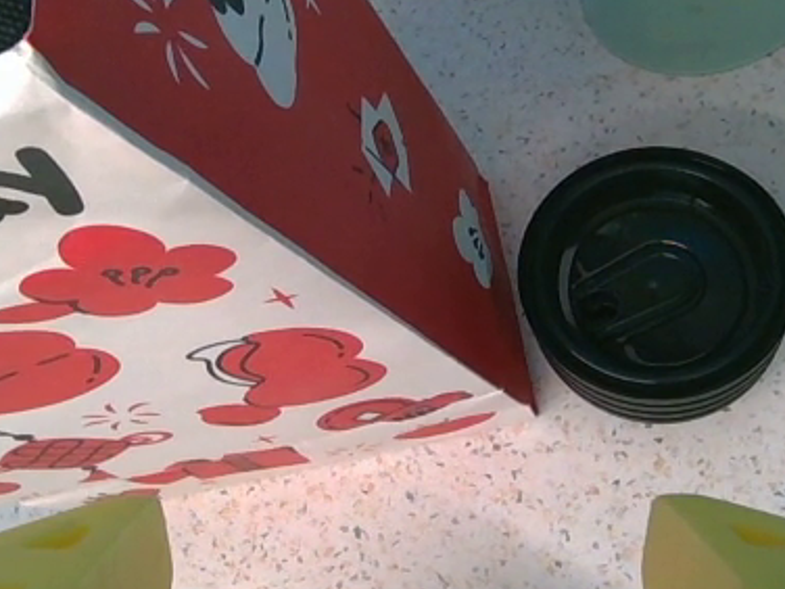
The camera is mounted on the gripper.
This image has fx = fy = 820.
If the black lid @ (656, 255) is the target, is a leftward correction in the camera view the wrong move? Yes
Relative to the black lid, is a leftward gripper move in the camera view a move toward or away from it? Away from
